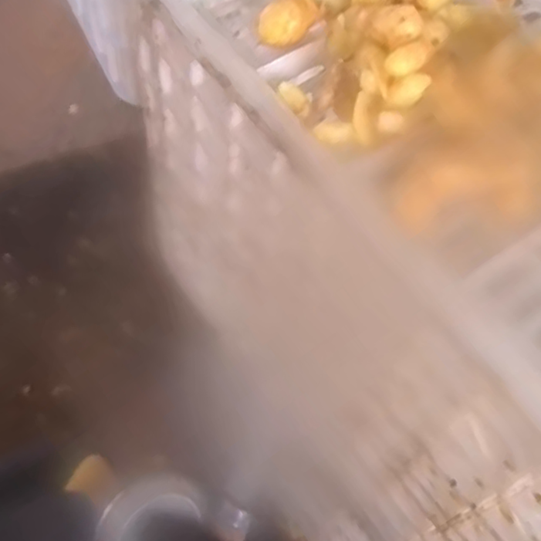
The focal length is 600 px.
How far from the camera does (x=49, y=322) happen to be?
90.9cm

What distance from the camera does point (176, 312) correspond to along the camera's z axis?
36.48 inches

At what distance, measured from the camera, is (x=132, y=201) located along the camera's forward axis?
0.994 m

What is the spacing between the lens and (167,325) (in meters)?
0.923

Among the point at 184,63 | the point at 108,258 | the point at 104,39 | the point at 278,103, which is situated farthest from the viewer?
the point at 108,258

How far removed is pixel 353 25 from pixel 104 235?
69.4 centimetres

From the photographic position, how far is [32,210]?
968mm

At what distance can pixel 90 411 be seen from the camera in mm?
854

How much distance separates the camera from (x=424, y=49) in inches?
12.65

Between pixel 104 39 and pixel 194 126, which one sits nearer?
pixel 194 126

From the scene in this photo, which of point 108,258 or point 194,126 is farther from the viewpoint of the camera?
point 108,258

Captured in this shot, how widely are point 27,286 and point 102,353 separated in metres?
0.186

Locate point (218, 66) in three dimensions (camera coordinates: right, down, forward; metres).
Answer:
(-0.029, -0.114, 0.351)

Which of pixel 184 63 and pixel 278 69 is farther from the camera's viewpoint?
pixel 184 63

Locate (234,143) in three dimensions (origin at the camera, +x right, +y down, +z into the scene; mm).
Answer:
(-22, -79, 386)

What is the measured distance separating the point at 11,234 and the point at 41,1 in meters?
0.350

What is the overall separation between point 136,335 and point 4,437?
23.3 centimetres

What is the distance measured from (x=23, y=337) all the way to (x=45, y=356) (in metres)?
0.062

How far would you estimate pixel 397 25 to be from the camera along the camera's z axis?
0.319 metres

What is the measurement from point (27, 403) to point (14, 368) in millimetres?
74

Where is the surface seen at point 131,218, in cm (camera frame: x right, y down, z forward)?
(-22.4, -8.3, 98.3)

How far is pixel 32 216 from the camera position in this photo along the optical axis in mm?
972

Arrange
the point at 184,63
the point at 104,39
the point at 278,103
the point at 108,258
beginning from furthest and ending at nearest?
1. the point at 108,258
2. the point at 104,39
3. the point at 184,63
4. the point at 278,103
